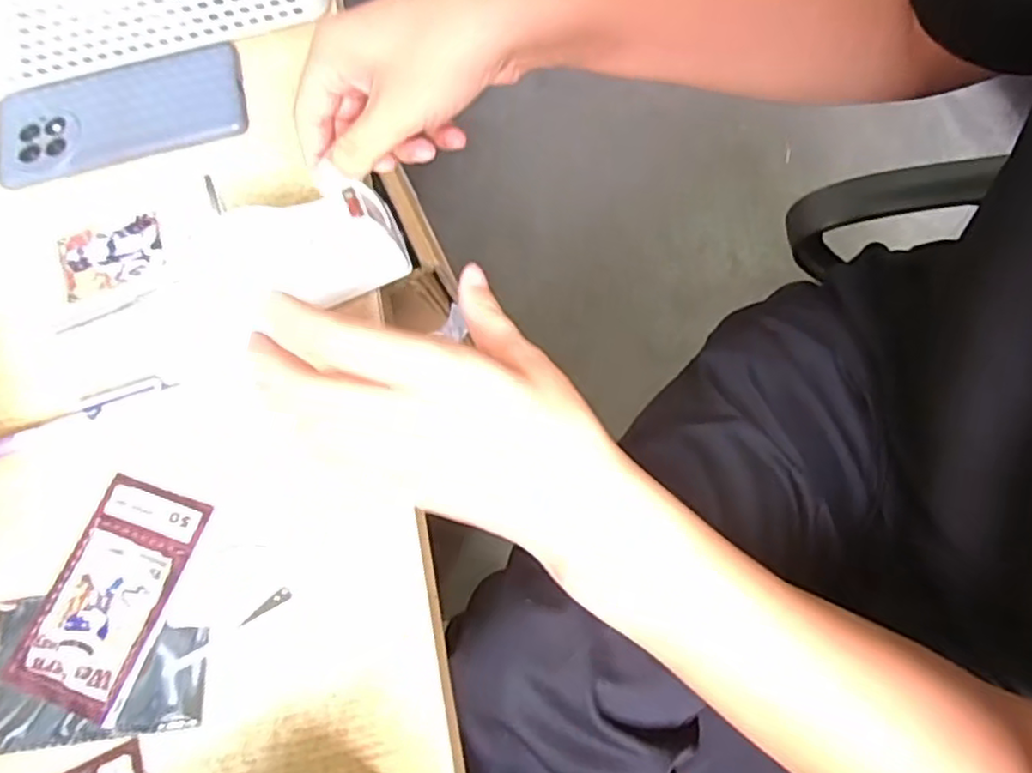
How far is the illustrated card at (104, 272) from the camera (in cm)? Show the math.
Edge pixels: (57, 313), (170, 234)
Actual span: about 8.7 cm
Span in pixels = sqrt((170 - 57)^2 + (313 - 234)^2) = 138 px
Focal length: about 670 px
Depth = focal length * actual span / span in pixels = 670 * 8.7 / 138 = 42.2 cm
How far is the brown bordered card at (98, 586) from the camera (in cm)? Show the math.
Edge pixels: (160, 486), (55, 705)
Actual span: about 12.9 cm
Span in pixels = sqrt((160 - 55)^2 + (705 - 486)^2) = 243 px
Depth = focal length * actual span / span in pixels = 670 * 12.9 / 243 = 35.6 cm
